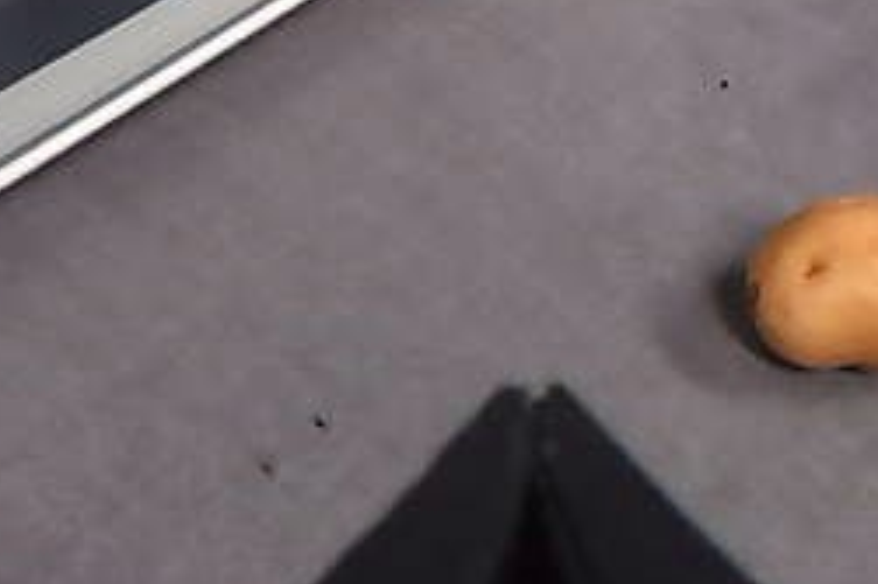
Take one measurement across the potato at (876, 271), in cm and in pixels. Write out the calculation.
True size ~ 6.0 cm
Edges: (876, 197), (876, 365)
Apparent size = 365 - 197 = 168 px
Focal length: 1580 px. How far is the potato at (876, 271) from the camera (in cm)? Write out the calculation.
Depth = focal length * true size / apparent size = 1580 * 6.0 / 168 = 56.4 cm
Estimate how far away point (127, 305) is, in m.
0.56
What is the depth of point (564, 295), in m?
0.60
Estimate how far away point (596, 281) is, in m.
0.60
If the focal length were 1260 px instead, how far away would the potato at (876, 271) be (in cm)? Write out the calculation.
Depth = focal length * true size / apparent size = 1260 * 6.0 / 168 = 45.0 cm
